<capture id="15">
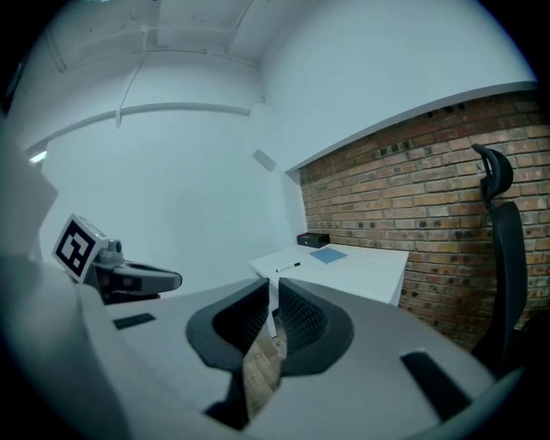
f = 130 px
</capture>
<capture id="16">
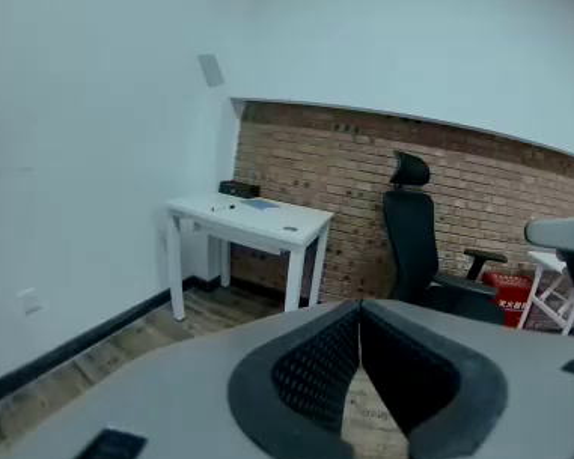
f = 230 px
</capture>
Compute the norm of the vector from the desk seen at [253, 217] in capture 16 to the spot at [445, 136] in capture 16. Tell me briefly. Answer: I'd say 120.9 centimetres.
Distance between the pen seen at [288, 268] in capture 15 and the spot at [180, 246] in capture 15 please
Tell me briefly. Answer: Somewhere around 75.9 centimetres.
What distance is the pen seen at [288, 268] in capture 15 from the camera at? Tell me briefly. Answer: Depth: 68.3 centimetres.
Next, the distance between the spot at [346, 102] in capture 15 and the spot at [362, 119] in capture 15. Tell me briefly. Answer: Approximately 14.8 centimetres.
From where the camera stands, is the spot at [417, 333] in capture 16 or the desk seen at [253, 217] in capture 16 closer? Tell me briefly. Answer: Should be the spot at [417, 333] in capture 16.
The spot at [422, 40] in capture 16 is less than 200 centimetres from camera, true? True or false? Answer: True.
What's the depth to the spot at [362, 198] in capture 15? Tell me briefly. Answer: 72.3 centimetres.
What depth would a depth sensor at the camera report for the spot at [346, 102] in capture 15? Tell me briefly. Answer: The depth is 53.3 centimetres.
